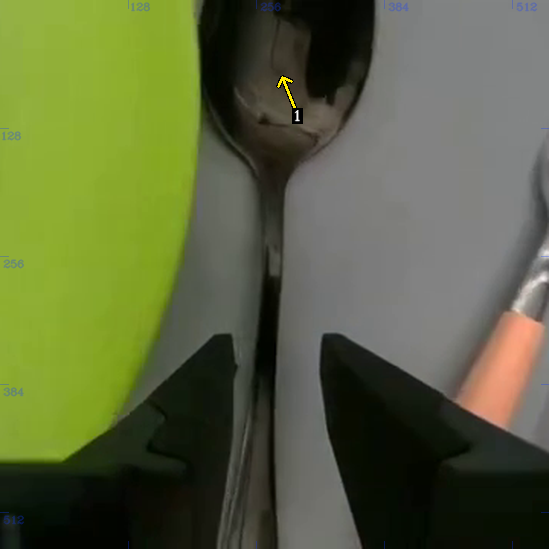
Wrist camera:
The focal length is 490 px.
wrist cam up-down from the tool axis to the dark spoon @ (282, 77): 0.058 m up
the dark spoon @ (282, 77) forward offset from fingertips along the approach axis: 0.033 m
